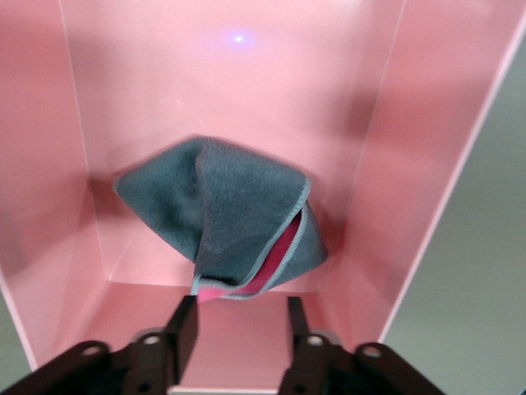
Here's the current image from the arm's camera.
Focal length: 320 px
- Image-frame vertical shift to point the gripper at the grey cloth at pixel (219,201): up
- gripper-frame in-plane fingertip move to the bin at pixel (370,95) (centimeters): 9.1 to the right, 12.8 up
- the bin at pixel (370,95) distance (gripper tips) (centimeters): 18.1
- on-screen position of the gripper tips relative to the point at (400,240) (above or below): below
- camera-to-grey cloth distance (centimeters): 24.0
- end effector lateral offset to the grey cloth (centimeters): 2.2 to the left
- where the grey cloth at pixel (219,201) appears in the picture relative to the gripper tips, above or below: above
